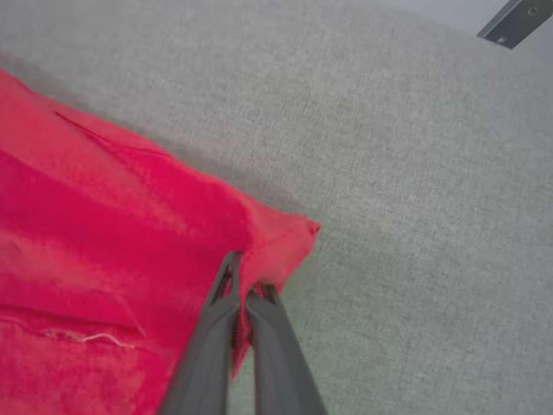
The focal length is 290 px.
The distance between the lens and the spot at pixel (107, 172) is 14 centimetres.
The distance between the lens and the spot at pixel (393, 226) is 17 centimetres.
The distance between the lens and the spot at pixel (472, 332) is 17 centimetres.
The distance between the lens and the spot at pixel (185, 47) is 18 centimetres.
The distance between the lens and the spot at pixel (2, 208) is 13 centimetres.
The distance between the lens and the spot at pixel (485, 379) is 16 centimetres.
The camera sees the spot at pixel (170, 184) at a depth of 14 centimetres.
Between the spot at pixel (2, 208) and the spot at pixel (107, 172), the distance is 6 centimetres.
